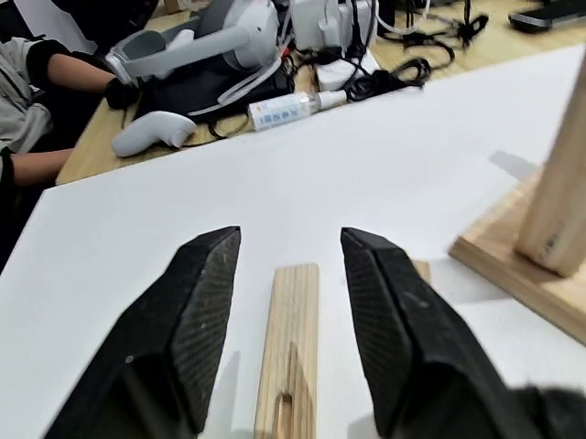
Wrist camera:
**What is the distance between the camera and the spot at column 315, row 58?
[A] 4.3 inches
[B] 2.1 inches
[C] 17.6 inches
[D] 8.6 inches**
[C]

**How far is the spot at column 440, row 14 from where the picture was taken?
[A] 13.8 inches
[B] 21.3 inches
[C] 9.0 inches**
[B]

**Is the spot at column 144, row 122 at a shallower depth than the spot at column 246, row 380?
[A] No
[B] Yes**
[A]

**What's the depth of the spot at column 387, row 164 in this frame?
[A] 25.1 inches
[B] 12.0 inches**
[B]

**Depth estimate for the spot at column 411, row 49, please.
[A] 6.4 inches
[B] 10.9 inches
[C] 18.7 inches
[D] 32.0 inches**
[C]

**Give me the range from the camera to the spot at column 215, row 159.
[A] 31.8 inches
[B] 21.5 inches
[C] 14.6 inches
[D] 47.0 inches**
[C]

